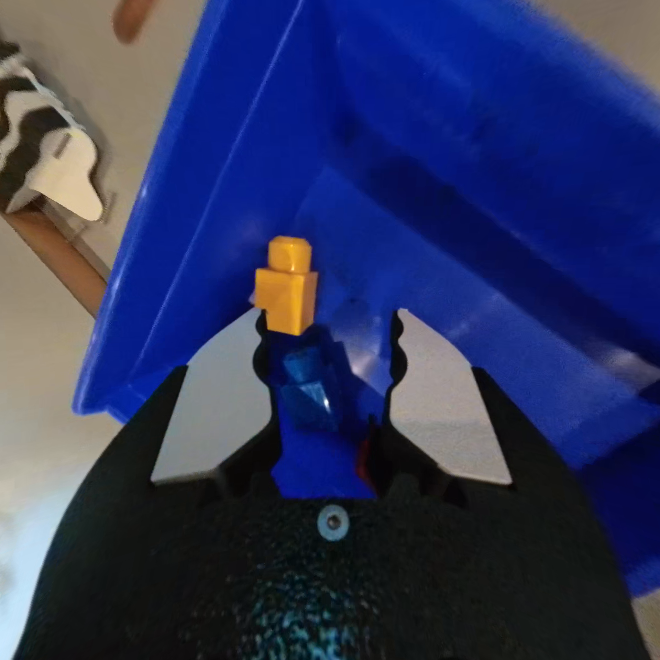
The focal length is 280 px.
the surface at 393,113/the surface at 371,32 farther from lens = the surface at 393,113
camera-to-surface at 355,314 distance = 8 in
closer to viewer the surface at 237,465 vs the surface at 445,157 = the surface at 237,465
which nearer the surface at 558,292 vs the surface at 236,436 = the surface at 236,436
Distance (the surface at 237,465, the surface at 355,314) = 6 in
